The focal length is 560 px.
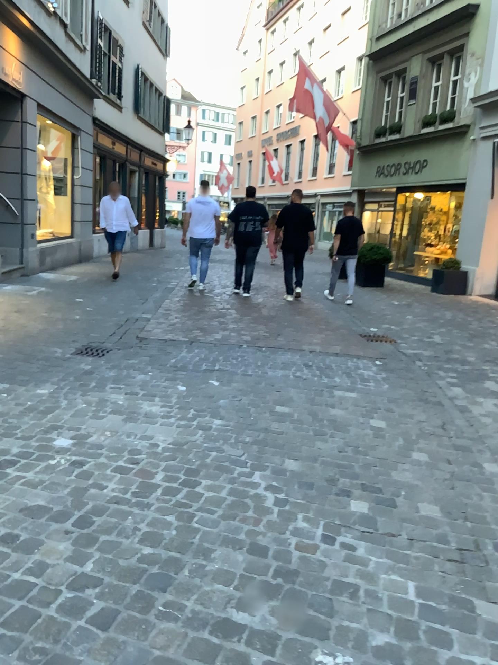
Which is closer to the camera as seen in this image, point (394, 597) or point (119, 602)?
point (119, 602)

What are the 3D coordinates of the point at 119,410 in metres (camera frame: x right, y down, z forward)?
(-0.79, 0.53, 3.43)

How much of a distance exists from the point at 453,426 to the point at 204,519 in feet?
7.05

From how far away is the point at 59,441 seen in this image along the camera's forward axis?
2.92 metres

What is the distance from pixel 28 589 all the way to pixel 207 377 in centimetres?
256

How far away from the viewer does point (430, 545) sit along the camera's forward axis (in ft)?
7.41

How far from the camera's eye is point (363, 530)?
7.58ft

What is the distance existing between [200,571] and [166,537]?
9.2 inches

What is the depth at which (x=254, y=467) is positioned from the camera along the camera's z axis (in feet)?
9.15

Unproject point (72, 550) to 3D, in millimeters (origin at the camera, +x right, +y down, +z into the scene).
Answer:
(-630, 809, 1996)

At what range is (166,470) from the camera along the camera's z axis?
8.76ft

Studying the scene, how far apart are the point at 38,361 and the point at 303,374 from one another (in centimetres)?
213

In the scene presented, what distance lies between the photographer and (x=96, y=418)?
3.28 meters

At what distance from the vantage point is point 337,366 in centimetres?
490

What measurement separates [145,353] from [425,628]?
11.3 feet

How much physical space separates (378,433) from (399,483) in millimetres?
666

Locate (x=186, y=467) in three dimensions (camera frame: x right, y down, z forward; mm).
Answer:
(-299, 695, 2717)

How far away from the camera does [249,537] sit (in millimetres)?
2170

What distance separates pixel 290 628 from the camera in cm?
172
